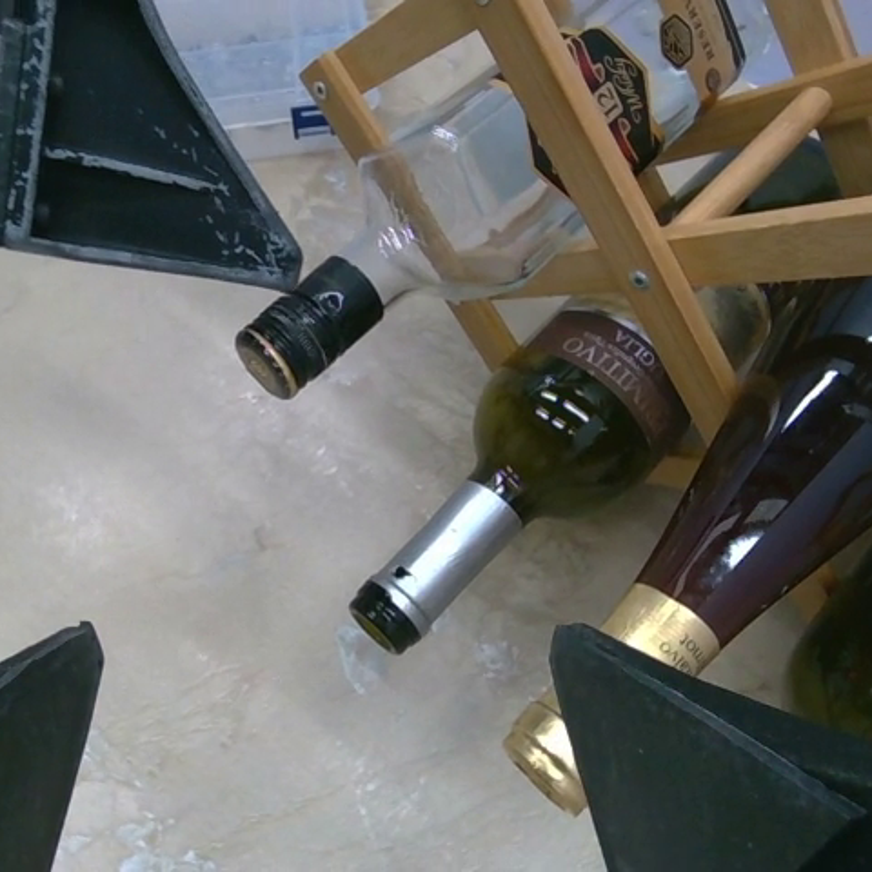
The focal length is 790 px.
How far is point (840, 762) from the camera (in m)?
0.073
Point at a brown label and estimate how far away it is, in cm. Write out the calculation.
Position in the image: (587, 336)
Edges: (558, 314), (686, 424)
Apparent size = sqrt((686 - 558)^2 + (424 - 314)^2) = 169 px
True size: about 6.6 cm
Depth = focal length * true size / apparent size = 790 * 6.6 / 169 = 30.9 cm
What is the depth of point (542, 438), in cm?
30.1
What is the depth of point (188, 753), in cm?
35.4
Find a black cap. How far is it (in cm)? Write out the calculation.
Position in the image: (293, 340)
Edges: (254, 375), (366, 277)
Apparent size = sqrt((366 - 254)^2 + (375 - 277)^2) = 149 px
True size: about 5.1 cm
Depth = focal length * true size / apparent size = 790 * 5.1 / 149 = 27.0 cm
